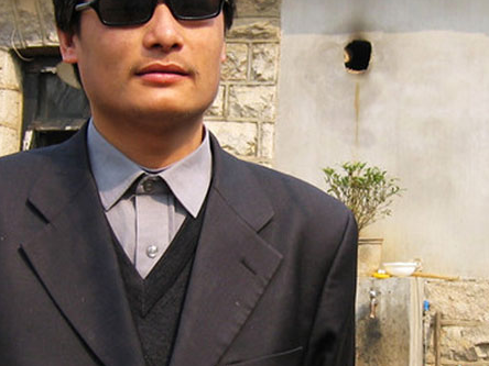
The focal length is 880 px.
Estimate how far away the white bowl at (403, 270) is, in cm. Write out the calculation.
Endpoints: (383, 267), (418, 267)
Real span ≈ 23.9 cm
Span in the image = 418 - 383 = 35 px
Depth = focal length · real span / span in the image = 880 · 23.9 / 35 = 600.9 cm
